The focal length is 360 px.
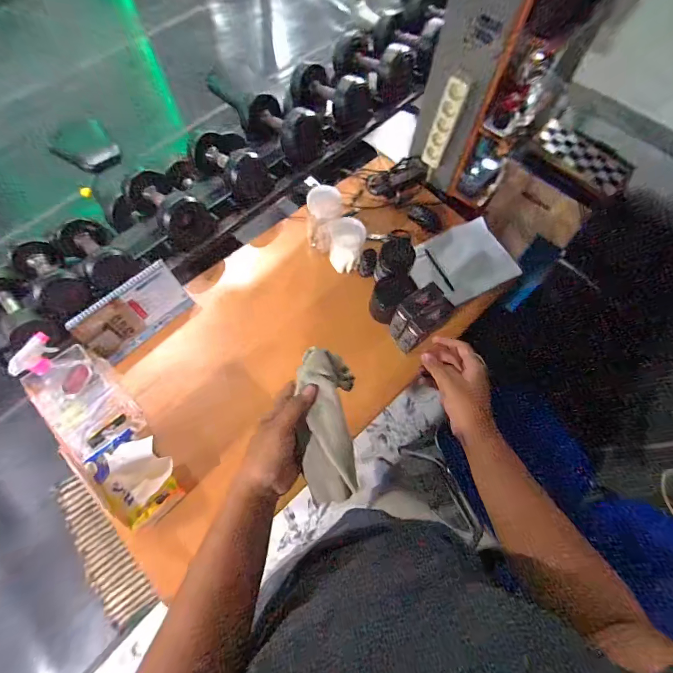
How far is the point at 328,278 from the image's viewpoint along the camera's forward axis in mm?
1107

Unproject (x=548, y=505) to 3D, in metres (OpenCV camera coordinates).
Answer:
(0.256, 0.205, 0.427)

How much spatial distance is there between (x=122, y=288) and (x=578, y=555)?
96.8cm

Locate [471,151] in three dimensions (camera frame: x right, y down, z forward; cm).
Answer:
(41.3, -56.5, 109.0)

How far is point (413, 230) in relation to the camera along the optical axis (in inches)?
45.88

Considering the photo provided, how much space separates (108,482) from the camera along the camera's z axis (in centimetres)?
70.8

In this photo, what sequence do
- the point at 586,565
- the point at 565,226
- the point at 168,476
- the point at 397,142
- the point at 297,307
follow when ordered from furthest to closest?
1. the point at 397,142
2. the point at 565,226
3. the point at 297,307
4. the point at 168,476
5. the point at 586,565

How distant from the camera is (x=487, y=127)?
1.01 metres

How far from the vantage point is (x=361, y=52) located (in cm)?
141.7

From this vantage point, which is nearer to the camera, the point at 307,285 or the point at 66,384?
the point at 66,384

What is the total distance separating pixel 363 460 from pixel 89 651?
137.5 centimetres

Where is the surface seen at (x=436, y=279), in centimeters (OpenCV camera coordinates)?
(29.4, -16.9, 105.1)

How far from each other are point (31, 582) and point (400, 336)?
1.93m

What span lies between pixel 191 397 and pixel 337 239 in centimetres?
56.2

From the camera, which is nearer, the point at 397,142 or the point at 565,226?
the point at 565,226

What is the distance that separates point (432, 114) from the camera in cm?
107.8

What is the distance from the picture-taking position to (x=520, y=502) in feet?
1.44

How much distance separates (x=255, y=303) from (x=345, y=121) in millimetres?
683

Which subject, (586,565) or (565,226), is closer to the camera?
(586,565)

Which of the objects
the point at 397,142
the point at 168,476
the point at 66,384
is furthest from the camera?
the point at 397,142

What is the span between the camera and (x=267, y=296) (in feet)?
3.60

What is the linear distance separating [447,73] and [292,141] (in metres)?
0.47

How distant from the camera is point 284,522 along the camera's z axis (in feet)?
4.92
